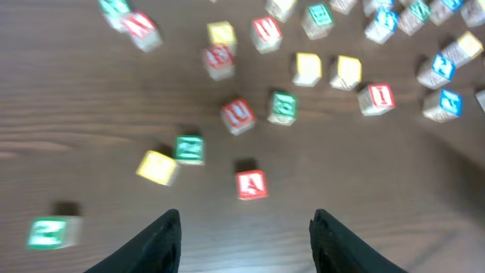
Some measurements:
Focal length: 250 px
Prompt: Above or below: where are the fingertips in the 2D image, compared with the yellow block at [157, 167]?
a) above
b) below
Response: b)

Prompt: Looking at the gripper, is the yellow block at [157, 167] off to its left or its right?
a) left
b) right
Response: a)

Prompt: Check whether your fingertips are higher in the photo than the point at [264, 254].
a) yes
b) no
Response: a)

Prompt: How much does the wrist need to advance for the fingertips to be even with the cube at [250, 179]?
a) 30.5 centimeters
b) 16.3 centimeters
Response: b)

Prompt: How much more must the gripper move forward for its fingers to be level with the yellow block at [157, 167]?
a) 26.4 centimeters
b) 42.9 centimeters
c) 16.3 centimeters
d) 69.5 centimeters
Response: c)

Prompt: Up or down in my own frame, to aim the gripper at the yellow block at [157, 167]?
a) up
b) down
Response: b)

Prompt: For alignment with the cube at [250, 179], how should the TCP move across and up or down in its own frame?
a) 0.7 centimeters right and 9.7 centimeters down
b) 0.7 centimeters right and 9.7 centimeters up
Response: a)

